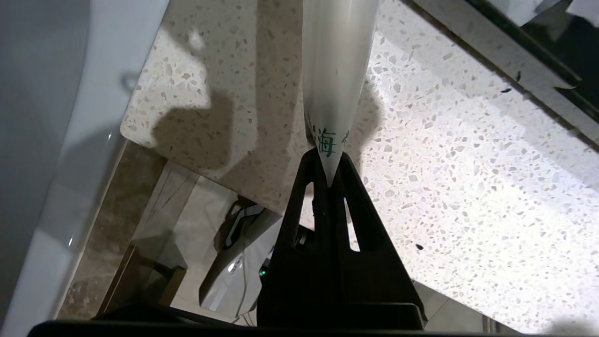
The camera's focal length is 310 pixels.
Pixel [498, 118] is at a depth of 18.7 centimetres.
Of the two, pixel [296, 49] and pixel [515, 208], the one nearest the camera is pixel [296, 49].
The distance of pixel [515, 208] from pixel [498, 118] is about 6.7 centimetres.
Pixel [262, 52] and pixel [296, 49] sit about 1.9 centimetres from each other.
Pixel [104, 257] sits 52.0 centimetres from the camera.
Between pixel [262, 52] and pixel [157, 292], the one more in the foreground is pixel [262, 52].
